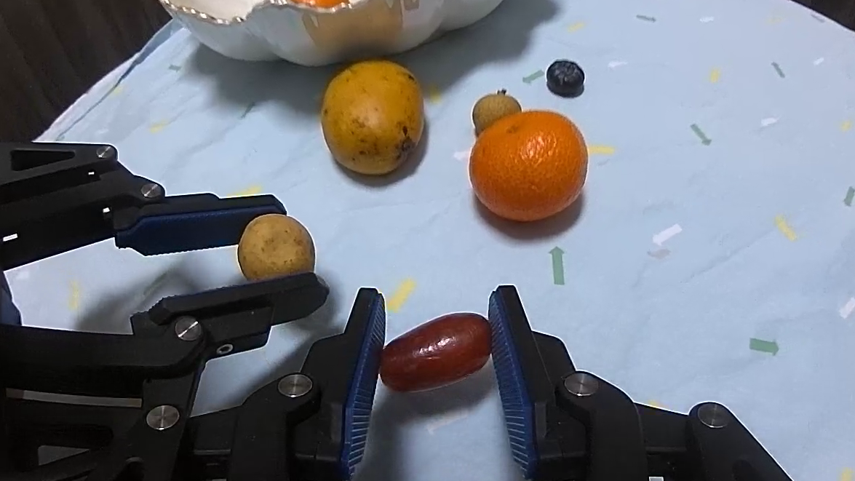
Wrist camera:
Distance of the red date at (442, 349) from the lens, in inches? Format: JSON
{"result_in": 4.5}

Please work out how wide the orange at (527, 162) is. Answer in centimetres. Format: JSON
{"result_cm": 4.4}

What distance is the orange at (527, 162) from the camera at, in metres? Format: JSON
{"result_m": 0.157}

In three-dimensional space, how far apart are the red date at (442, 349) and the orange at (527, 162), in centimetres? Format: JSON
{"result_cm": 7.4}

